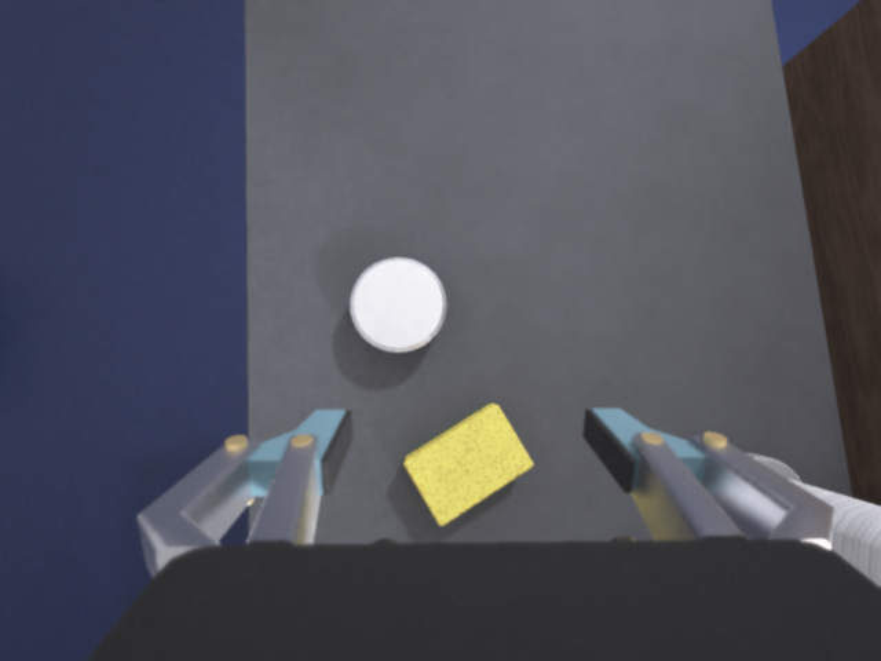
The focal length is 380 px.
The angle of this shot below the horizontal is 83°.
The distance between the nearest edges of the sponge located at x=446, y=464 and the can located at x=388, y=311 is 3.0 inches.
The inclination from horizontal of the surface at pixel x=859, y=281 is 90°.
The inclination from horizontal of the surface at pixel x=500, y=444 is 0°.
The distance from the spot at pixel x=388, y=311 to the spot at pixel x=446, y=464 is 5.5 inches.
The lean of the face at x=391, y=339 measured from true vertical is 88°.
